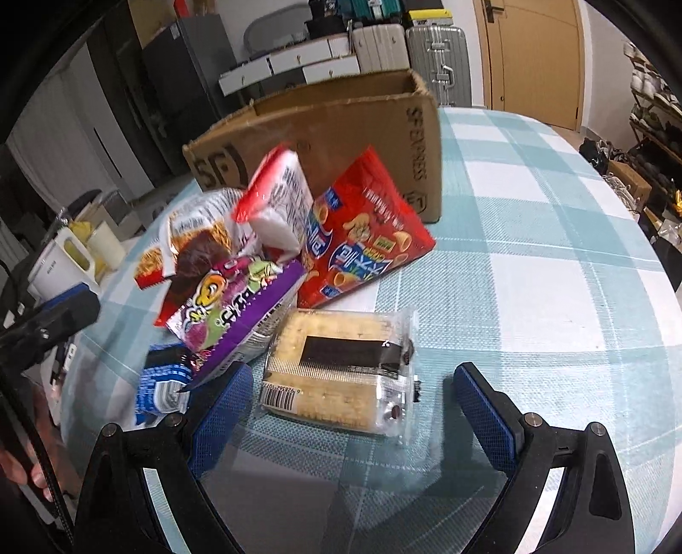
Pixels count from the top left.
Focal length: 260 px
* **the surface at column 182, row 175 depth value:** 2145mm
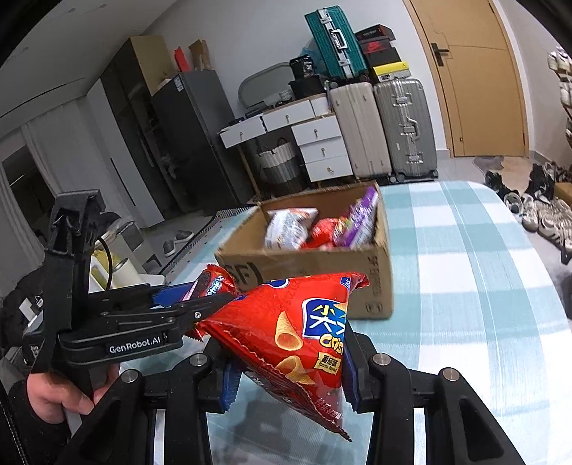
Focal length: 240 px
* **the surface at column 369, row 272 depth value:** 234mm
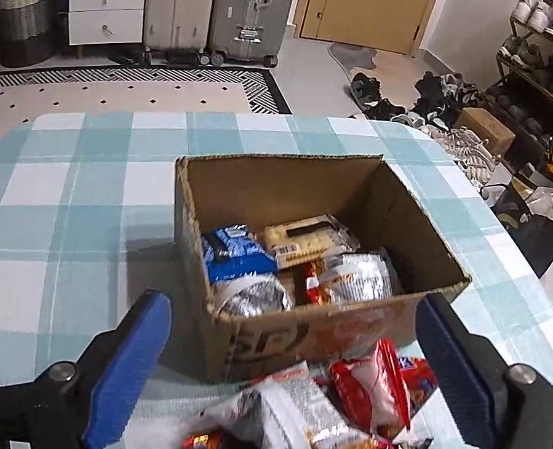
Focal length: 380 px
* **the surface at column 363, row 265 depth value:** 379mm
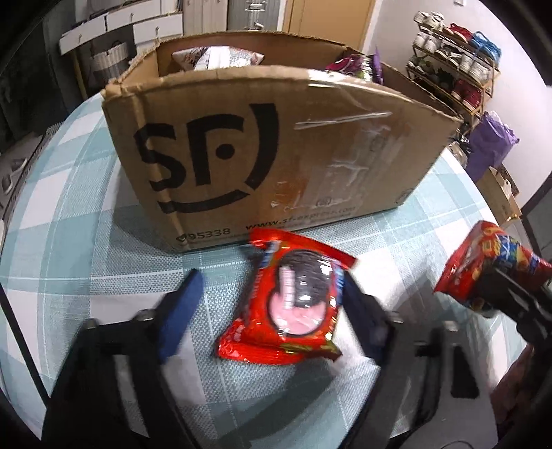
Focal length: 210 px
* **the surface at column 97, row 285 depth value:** 123mm
